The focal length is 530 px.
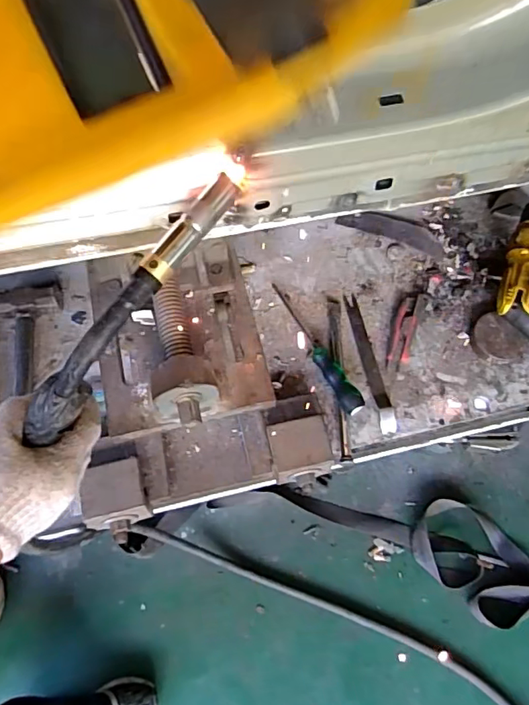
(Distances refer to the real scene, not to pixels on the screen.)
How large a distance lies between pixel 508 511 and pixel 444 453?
0.199 meters

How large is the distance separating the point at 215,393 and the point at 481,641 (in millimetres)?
979

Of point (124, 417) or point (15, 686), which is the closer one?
point (124, 417)

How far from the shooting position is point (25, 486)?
0.397 metres

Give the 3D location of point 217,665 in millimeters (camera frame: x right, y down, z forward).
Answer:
(-100, 658, 1112)

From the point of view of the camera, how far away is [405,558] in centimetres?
119.4

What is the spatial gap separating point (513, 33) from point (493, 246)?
560 millimetres

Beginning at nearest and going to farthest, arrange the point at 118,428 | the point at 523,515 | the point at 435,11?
the point at 435,11
the point at 118,428
the point at 523,515

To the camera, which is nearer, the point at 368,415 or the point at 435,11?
the point at 435,11

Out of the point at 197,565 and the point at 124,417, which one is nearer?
the point at 124,417

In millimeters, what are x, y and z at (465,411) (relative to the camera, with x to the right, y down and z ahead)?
(304, 89, 797)

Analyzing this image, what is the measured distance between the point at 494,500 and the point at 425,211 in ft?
2.416

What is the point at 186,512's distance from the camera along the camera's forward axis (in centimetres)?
122.5

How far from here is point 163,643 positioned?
1111mm

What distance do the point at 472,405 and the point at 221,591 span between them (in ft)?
2.291

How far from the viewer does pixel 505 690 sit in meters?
1.086

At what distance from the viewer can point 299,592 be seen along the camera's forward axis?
1.160m

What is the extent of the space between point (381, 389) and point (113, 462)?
15.79 inches

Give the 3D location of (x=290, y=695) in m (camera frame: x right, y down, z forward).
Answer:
(0.053, 0.709, 1.092)

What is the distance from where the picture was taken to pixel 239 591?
1.155m

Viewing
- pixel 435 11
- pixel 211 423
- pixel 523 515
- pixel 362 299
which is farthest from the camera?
pixel 523 515

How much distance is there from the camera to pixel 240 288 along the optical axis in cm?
58.8

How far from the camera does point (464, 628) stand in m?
1.127
